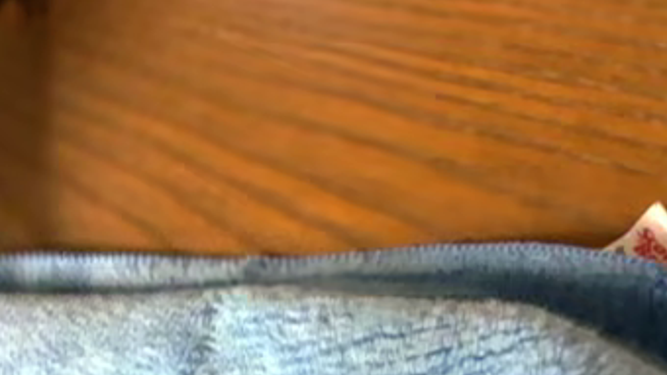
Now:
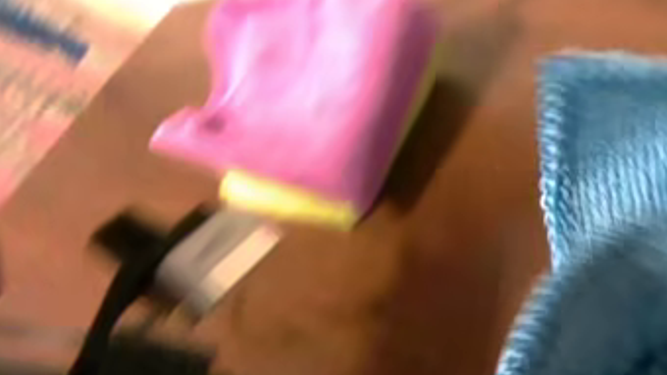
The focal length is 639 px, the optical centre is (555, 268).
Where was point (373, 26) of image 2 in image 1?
out of view
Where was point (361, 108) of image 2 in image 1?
out of view
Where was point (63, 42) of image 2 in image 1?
out of view
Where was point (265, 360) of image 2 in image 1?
out of view
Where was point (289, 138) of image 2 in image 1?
out of view
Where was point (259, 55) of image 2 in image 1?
out of view
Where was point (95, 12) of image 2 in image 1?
out of view
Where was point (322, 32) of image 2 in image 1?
out of view
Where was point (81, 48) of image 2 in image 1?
out of view
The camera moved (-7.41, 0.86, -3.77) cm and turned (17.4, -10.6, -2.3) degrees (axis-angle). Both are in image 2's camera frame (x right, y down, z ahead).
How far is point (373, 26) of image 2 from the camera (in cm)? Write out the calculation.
In image 1: out of view, so can't triangulate
Depth by eye ~ 33.2 cm
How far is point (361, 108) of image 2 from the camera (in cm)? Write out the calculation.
In image 1: out of view, so can't triangulate
Depth by eye ~ 32.8 cm
